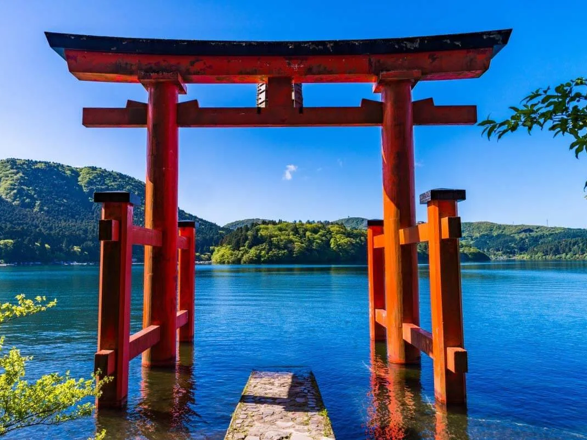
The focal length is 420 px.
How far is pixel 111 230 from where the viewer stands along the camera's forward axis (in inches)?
221

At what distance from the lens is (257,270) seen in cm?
6422

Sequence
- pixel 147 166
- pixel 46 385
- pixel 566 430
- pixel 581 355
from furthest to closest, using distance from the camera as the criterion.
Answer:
pixel 581 355
pixel 147 166
pixel 566 430
pixel 46 385

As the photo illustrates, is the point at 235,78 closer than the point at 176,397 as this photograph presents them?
No

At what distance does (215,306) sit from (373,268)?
1415cm

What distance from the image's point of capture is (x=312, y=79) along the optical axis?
27.5 ft

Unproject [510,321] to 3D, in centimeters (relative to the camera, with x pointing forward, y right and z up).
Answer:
(1720, 879, -411)

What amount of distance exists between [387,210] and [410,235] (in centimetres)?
93

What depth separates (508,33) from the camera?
7685mm

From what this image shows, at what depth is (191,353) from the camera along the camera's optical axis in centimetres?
987

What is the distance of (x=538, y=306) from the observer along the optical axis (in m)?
22.6

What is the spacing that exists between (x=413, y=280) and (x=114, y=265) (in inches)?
204

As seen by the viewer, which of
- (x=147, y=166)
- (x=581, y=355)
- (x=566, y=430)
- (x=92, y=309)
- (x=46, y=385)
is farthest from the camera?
(x=92, y=309)

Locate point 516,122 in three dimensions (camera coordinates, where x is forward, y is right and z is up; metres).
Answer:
(2.19, 1.15, 0.50)

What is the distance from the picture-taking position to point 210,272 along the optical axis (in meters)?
61.6

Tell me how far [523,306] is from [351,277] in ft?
86.1

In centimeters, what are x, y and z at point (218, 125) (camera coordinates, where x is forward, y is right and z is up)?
(836, -150, 189)

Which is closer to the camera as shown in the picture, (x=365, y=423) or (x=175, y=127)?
(x=365, y=423)

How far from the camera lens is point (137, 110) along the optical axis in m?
8.22

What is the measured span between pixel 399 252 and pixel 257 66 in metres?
4.47

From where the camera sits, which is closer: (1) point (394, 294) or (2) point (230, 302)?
(1) point (394, 294)

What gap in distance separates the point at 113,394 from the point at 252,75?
236 inches

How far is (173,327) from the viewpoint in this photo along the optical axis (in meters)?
8.11
